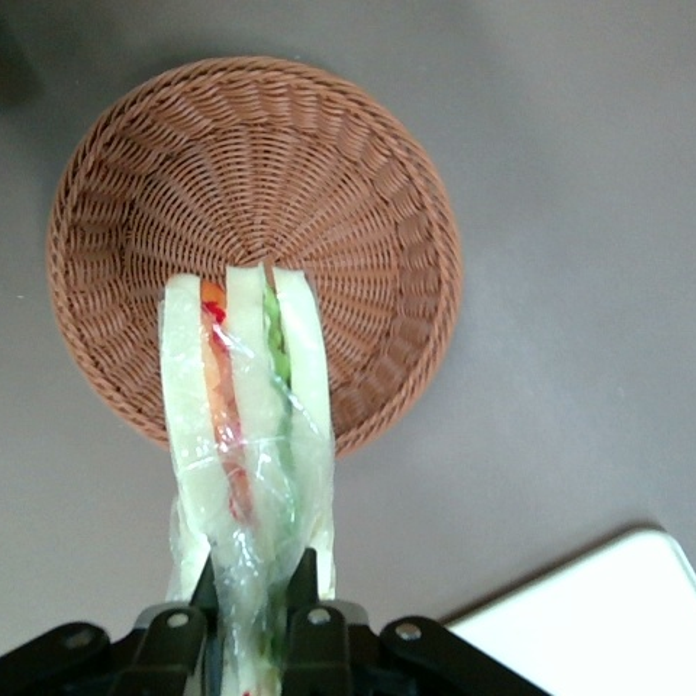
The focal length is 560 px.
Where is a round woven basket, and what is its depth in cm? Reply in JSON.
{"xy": [232, 160], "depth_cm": 40.9}
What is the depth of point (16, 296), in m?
0.457
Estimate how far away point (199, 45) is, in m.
0.402
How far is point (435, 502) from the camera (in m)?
0.504
